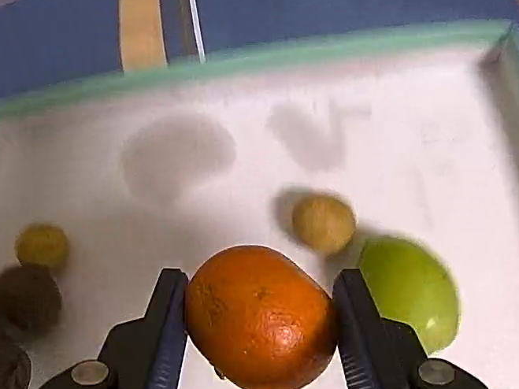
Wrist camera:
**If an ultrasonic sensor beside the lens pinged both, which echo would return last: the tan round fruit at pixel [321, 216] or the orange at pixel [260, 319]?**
The tan round fruit

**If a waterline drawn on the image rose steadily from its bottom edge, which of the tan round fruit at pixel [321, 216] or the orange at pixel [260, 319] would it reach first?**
The orange

